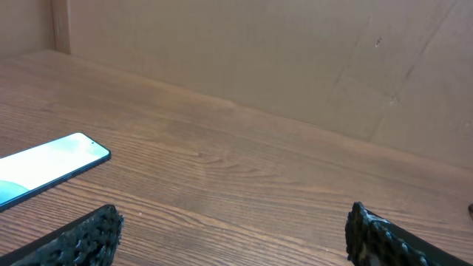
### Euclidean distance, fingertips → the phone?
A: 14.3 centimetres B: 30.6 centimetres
B

